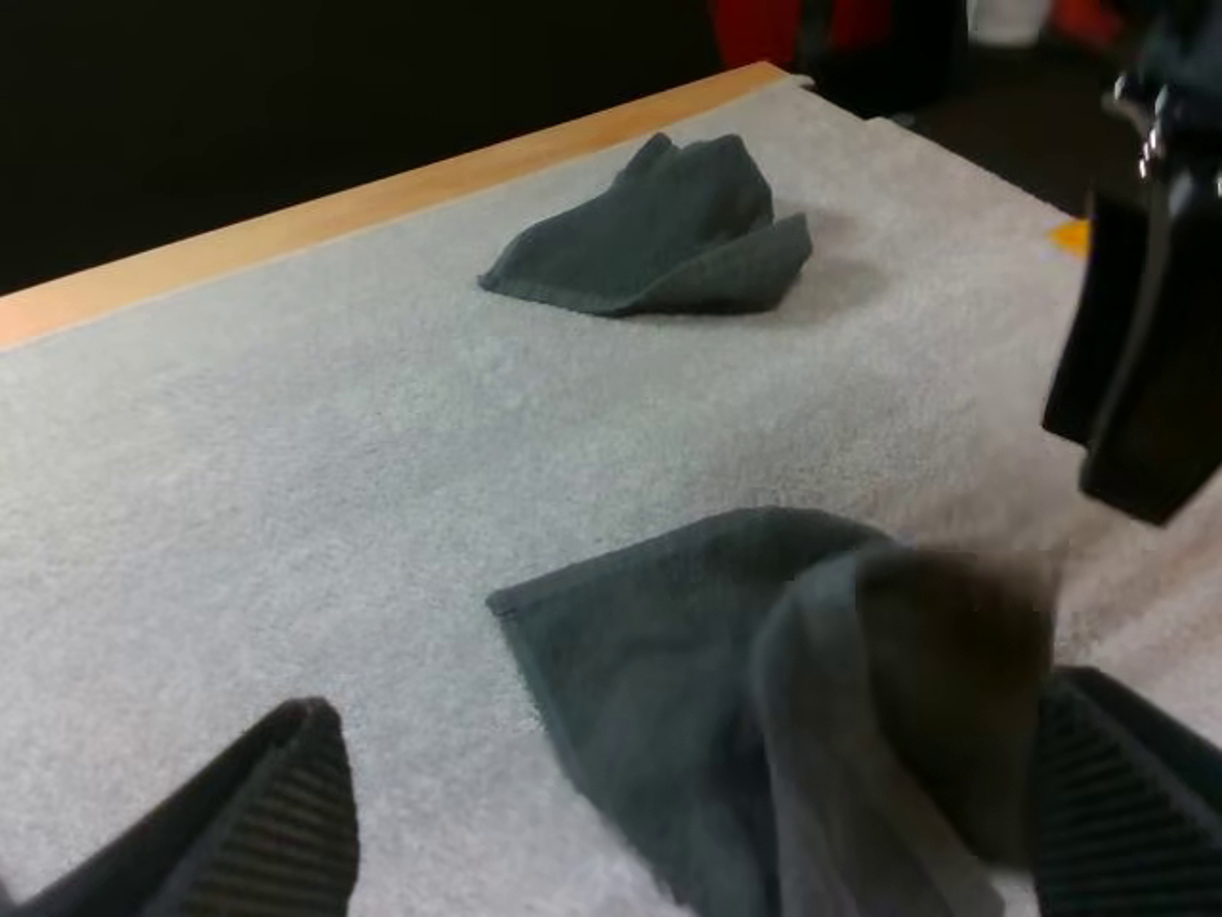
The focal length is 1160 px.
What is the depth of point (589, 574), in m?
0.53
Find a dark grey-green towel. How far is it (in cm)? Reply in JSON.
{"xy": [684, 234], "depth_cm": 71.0}
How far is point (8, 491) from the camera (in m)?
0.57
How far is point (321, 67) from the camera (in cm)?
81.0
